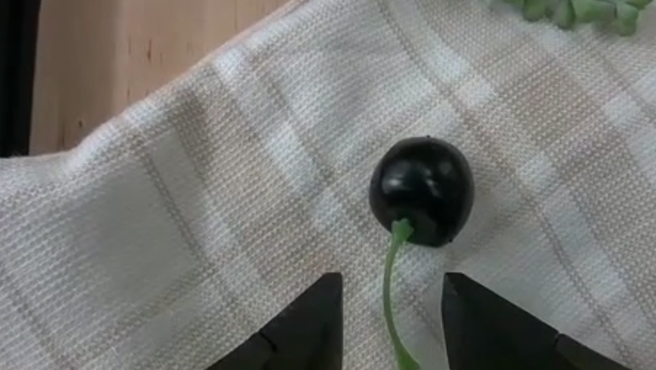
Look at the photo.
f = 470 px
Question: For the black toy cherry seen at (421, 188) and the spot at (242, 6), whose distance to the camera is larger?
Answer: The spot at (242, 6)

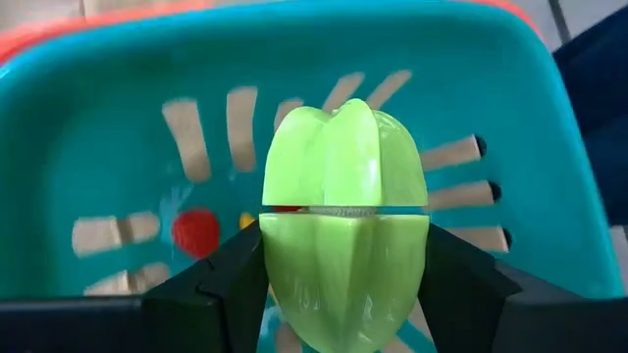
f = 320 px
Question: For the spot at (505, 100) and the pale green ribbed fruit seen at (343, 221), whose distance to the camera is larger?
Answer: The spot at (505, 100)

